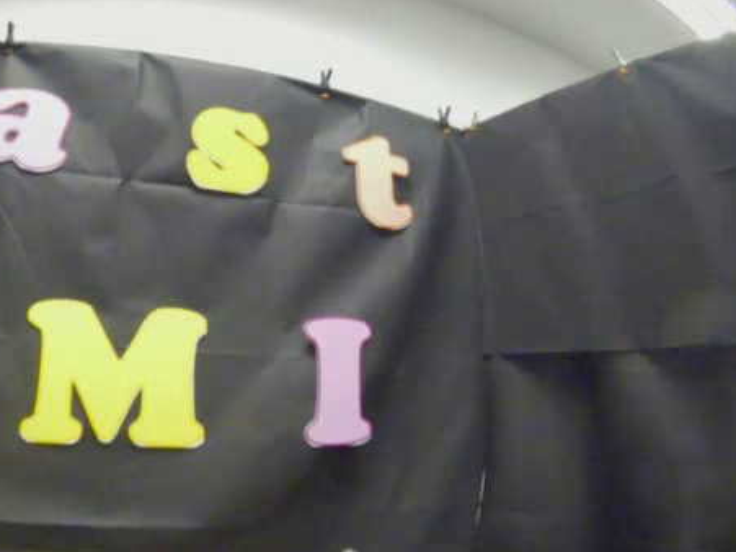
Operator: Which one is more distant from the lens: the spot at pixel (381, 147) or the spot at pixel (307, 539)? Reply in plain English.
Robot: Of the pair the spot at pixel (381, 147) and the spot at pixel (307, 539), the one farther out is the spot at pixel (381, 147).
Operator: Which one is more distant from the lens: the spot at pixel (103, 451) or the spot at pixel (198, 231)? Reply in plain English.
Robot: Of the pair the spot at pixel (103, 451) and the spot at pixel (198, 231), the one farther out is the spot at pixel (198, 231).
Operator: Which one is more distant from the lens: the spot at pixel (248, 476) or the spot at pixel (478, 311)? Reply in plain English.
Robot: Of the pair the spot at pixel (248, 476) and the spot at pixel (478, 311), the one farther out is the spot at pixel (478, 311).
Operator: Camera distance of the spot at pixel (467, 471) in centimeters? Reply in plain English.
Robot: The range from the camera to the spot at pixel (467, 471) is 128.9 cm.
